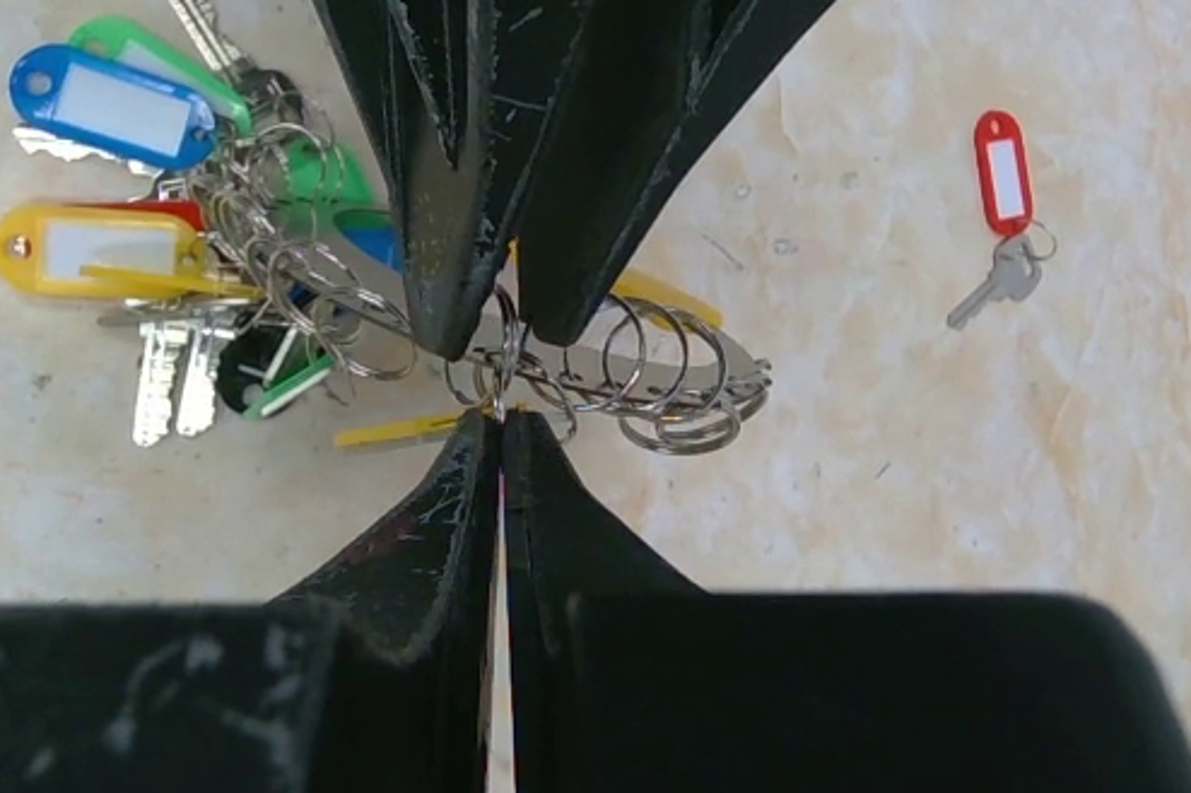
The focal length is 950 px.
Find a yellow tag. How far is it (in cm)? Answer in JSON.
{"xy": [47, 247], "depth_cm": 22.9}
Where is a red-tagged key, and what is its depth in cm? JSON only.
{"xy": [1001, 143], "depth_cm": 36.1}
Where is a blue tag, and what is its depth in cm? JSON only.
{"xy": [75, 95], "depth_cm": 22.9}
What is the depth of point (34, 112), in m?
0.225
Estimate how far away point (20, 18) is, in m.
0.230
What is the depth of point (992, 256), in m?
0.363
